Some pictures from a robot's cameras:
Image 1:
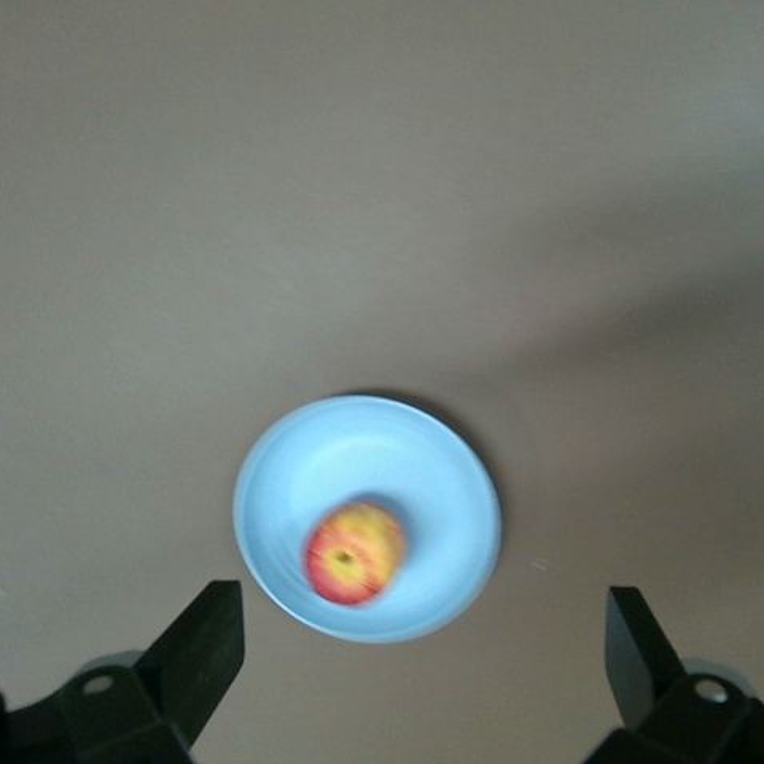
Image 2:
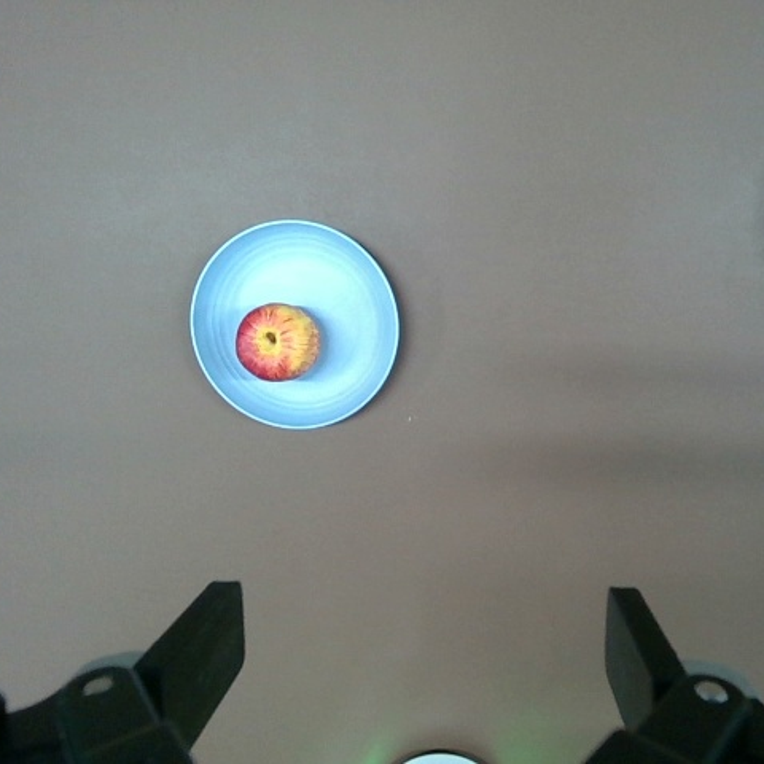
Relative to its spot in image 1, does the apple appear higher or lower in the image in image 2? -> higher
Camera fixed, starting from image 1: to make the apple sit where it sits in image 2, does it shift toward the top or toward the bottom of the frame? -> toward the top
